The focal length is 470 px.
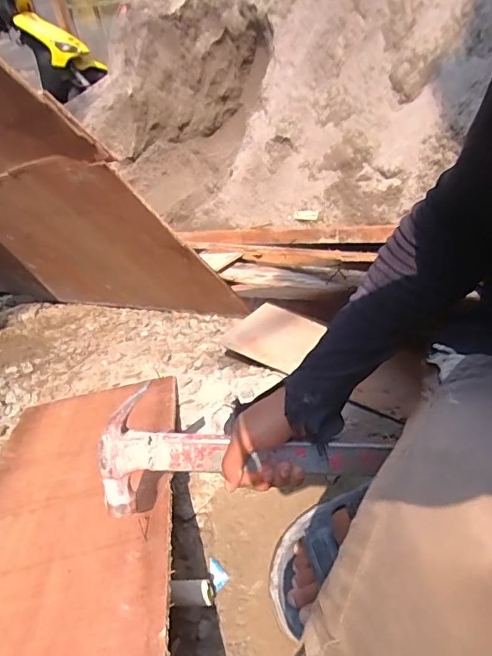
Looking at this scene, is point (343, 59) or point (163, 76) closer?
point (343, 59)

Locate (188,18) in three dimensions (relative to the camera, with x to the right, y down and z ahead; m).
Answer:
(-0.288, -1.549, 2.366)

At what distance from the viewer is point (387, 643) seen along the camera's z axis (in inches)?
7.29

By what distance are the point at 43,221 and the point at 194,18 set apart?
1.816 meters

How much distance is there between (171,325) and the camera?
1.142 meters

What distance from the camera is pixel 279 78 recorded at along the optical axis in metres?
2.126

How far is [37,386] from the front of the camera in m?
1.087

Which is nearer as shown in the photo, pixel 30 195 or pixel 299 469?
pixel 299 469

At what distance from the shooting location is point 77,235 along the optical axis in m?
1.114

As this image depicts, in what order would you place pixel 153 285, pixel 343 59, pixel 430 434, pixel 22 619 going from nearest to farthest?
pixel 430 434 → pixel 22 619 → pixel 153 285 → pixel 343 59

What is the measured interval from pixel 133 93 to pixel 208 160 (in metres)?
0.519

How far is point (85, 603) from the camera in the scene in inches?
16.33

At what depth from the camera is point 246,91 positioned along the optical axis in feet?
8.207

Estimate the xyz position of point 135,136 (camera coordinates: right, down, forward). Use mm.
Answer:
(-620, -1068, 2643)

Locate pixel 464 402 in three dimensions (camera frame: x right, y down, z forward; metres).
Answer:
(0.156, 0.053, 0.338)

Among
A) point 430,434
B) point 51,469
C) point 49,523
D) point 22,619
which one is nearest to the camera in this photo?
point 430,434

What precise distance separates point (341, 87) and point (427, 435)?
1.824 meters

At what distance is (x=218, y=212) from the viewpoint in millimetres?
2020

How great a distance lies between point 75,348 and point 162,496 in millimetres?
773

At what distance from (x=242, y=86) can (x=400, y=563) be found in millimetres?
2629

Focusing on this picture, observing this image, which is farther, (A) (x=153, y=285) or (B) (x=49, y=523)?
(A) (x=153, y=285)

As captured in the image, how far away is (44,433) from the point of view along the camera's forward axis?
727mm

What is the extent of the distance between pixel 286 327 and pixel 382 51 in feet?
4.762
